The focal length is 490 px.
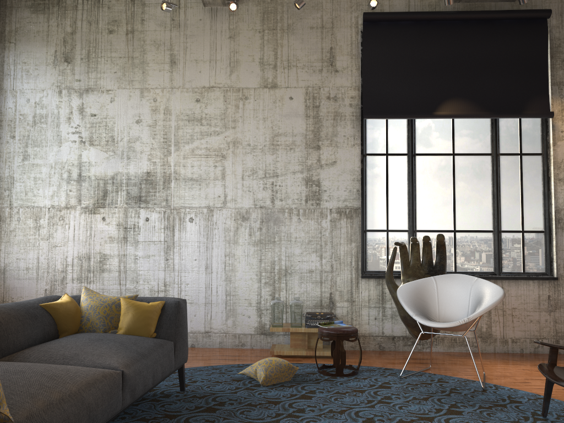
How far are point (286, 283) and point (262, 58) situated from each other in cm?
309

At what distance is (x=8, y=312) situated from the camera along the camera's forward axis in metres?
3.31

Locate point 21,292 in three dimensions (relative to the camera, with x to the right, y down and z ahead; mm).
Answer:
(-3537, 881, 6622)

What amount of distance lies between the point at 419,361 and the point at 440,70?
3.80 metres

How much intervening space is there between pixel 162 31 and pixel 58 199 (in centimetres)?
273

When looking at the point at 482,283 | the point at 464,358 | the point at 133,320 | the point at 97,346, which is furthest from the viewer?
the point at 464,358

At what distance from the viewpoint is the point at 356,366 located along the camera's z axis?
5.37m

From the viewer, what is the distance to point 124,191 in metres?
6.65

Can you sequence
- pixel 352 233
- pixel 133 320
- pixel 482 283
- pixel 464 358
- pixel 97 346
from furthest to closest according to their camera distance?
pixel 352 233 > pixel 464 358 > pixel 482 283 > pixel 133 320 > pixel 97 346

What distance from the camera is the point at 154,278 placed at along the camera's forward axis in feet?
21.5

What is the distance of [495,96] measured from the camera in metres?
6.48

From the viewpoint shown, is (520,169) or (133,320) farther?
(520,169)

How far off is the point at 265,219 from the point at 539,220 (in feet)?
11.9

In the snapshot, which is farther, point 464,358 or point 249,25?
point 249,25

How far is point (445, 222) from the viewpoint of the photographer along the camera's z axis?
6529mm

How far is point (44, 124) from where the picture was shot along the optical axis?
267 inches

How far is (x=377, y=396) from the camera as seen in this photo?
4.19 meters

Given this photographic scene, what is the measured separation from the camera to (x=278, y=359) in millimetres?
4706

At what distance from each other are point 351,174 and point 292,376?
2.93m

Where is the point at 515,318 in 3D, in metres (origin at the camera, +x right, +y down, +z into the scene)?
(3.01, 1.17, 6.30)

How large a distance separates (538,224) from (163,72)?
5457 mm

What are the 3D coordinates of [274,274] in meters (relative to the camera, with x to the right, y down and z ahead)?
(-0.11, 0.63, 6.48)
